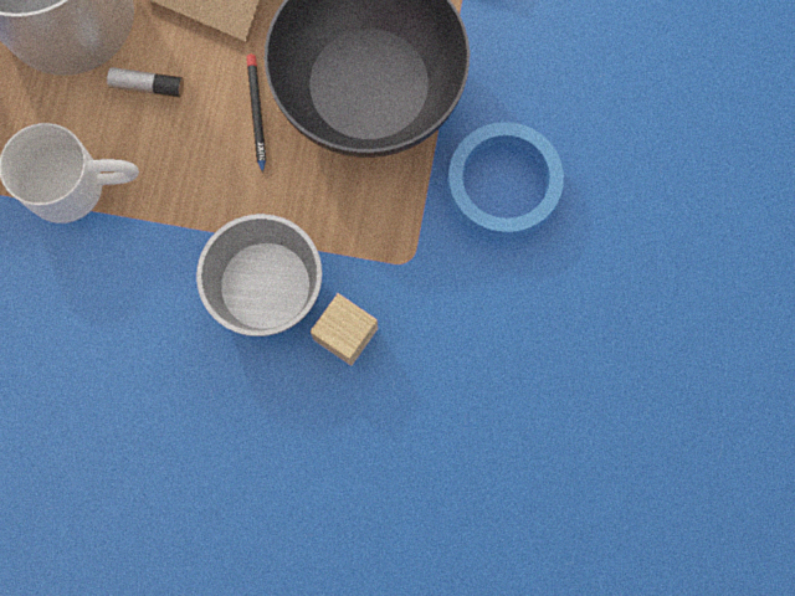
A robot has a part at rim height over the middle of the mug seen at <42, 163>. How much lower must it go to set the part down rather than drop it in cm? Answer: 5.7
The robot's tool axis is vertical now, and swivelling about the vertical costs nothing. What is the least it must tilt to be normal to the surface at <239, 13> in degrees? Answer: 30
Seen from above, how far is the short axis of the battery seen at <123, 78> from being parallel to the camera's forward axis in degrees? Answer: 8
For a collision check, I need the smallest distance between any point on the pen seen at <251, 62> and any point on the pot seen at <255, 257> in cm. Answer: 5.8
